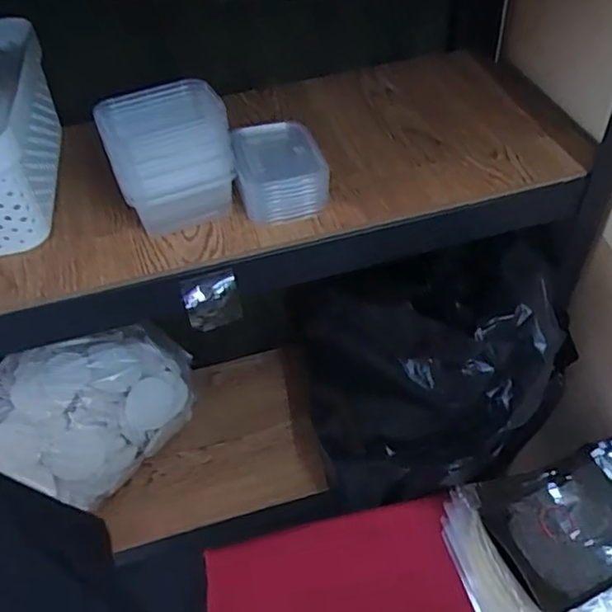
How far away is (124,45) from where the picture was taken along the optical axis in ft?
2.135

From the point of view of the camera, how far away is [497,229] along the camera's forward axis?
0.619 metres

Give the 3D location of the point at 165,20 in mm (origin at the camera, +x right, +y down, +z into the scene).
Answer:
(-134, -273, 569)

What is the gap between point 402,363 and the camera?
25.41 inches

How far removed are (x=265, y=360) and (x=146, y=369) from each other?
289 millimetres

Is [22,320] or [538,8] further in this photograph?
[538,8]

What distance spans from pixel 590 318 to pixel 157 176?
0.521 meters

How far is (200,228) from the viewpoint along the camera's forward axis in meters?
0.588

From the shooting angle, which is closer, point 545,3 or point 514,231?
point 514,231

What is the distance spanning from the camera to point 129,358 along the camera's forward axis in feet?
2.820

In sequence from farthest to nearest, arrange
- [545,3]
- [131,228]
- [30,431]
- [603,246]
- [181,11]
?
[30,431] → [545,3] → [603,246] → [131,228] → [181,11]

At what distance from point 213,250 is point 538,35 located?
547 millimetres

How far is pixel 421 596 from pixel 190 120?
1.729ft

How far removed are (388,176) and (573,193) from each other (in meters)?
0.186

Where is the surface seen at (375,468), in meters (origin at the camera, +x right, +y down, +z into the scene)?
(0.085, 0.199, 0.728)

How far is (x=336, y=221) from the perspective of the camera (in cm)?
57.2

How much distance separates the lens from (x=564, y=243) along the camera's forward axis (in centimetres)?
65.5

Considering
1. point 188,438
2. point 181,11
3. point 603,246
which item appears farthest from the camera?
point 188,438

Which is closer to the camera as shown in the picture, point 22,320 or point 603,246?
point 22,320

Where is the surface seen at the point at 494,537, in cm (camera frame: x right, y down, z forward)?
(19.3, 23.7, 61.0)

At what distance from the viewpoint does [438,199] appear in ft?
1.927

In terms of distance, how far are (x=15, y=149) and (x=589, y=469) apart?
0.668 metres

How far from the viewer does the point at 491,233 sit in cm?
62.0
